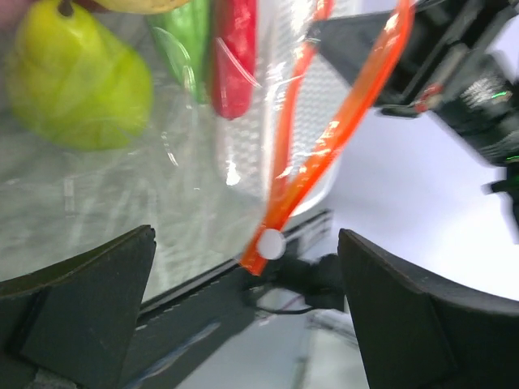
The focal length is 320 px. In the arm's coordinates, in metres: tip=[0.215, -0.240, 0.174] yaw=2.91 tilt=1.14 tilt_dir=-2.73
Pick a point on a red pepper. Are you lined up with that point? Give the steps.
Red pepper: pixel (237, 15)
Where the gripper would land if it went straight down: (55, 185)
Error right in the picture: about 0.055 m
Error up in the picture: about 0.106 m
Picture right, in the arm's axes = (cos(yaw), sin(yaw)) = (cos(2.91), sin(2.91)) = (-0.973, 0.230)
Picture up, in the arm's axes = (-sin(yaw), cos(yaw)) = (-0.230, -0.973)
Move = error right * picture right + error up * picture up = 0.055 * (-0.973, 0.230) + 0.106 * (-0.230, -0.973) = (-0.078, -0.090) m
New position = tip + move = (0.215, -0.240) + (-0.078, -0.090) = (0.137, -0.330) m
Distance to move = sqrt((-0.078)^2 + (-0.090)^2) = 0.119 m
Lined up (within 0.02 m)? 0.119 >= 0.02, so no
